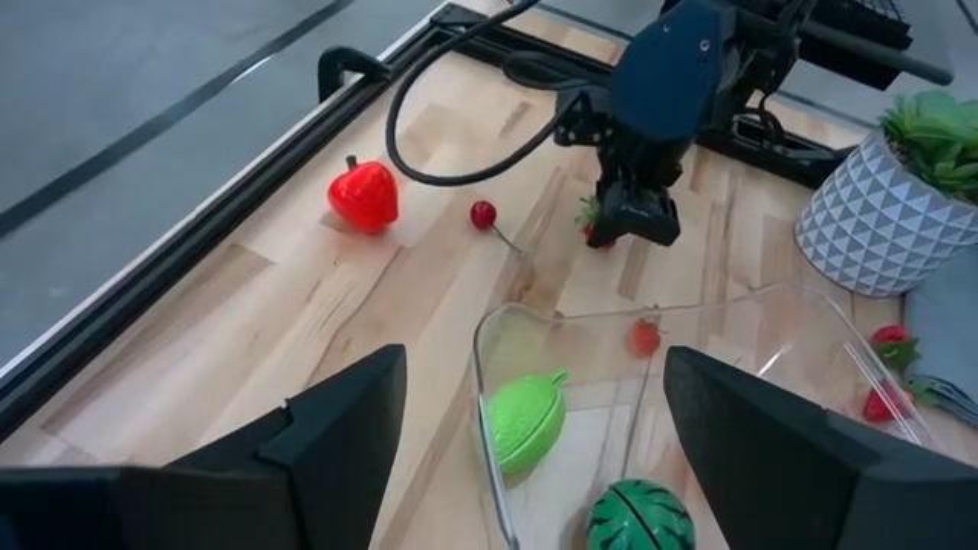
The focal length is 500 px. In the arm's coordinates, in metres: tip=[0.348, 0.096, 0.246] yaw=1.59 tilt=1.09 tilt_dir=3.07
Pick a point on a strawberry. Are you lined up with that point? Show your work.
Strawberry: pixel (644, 341)
Where the gripper would land if lowered straight down: below the picture
Gap right in the picture ≈ 0.151 m
Gap up in the picture ≈ 0.174 m
Picture right, in the arm's axes = (cos(yaw), sin(yaw)) = (cos(1.59), sin(1.59)) = (-0.019, 1.000)
Picture up, in the arm's axes = (-sin(yaw), cos(yaw)) = (-1.000, -0.019)
Move = gap right × picture right + gap up × picture up = 0.151 × (-0.019, 1.000) + 0.174 × (-1.000, -0.019) = (-0.177, 0.148) m
Target = tip + move = (0.348, 0.096) + (-0.177, 0.148) = (0.171, 0.244) m
Length of the move = √((-0.177)² + 0.148²) = 0.231 m
Lined up (within 0.02 m)? 0.231 ≥ 0.02, so no
